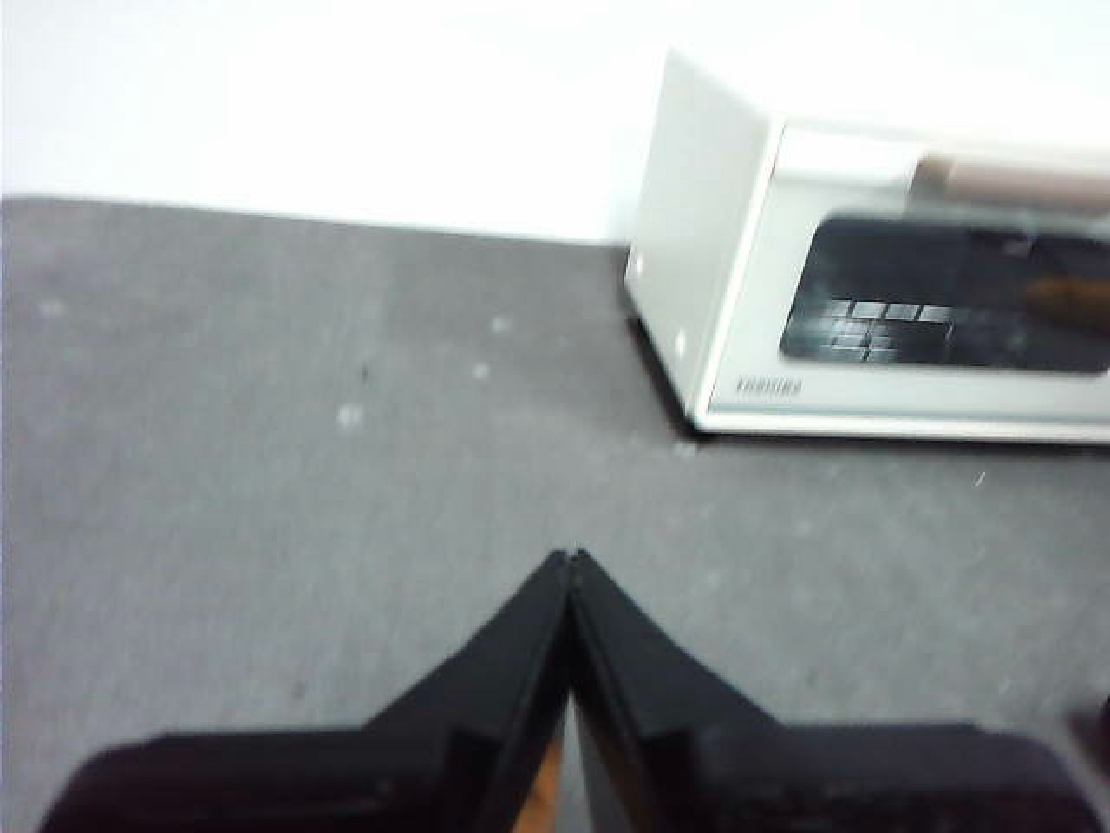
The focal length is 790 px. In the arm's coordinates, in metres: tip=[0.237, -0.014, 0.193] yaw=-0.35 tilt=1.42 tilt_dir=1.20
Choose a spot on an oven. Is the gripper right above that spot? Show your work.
Oven: at (869, 285)
Going straight down, the gripper lands: below the image
Offset right in the image ≈ 0.171 m
Offset up in the image ≈ 0.321 m
Image right, in the arm's axes = (cos(yaw), sin(yaw)) = (cos(-0.35), sin(-0.35)) = (0.939, -0.343)
Image up, in the arm's axes = (-sin(yaw), cos(yaw)) = (0.343, 0.939)
Move = offset right × image right + offset up × image up = 0.171 × (0.939, -0.343) + 0.321 × (0.343, 0.939) = (0.271, 0.243) m
Target = tip + move = (0.237, -0.014) + (0.271, 0.243) = (0.508, 0.229) m
Distance to move = √(0.271² + 0.243²) = 0.364 m
Lined up (within 0.02 m)? 0.364 ≥ 0.02, so no
